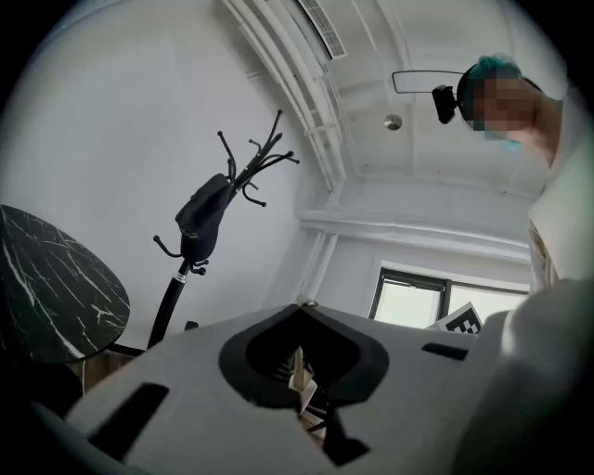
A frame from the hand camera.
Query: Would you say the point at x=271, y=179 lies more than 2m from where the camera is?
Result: No
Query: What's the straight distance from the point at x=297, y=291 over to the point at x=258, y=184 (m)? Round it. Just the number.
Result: 1.3
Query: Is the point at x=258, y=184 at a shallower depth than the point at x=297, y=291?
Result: Yes
